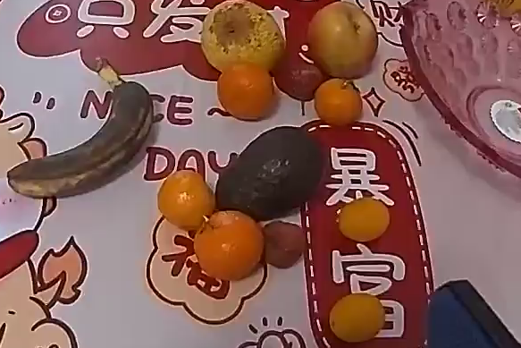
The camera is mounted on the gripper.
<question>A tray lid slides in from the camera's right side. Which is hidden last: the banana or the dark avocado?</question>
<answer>the banana</answer>
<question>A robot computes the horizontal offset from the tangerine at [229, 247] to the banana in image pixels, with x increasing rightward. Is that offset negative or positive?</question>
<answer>negative</answer>
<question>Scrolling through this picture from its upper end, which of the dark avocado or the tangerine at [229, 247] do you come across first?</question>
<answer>the dark avocado</answer>
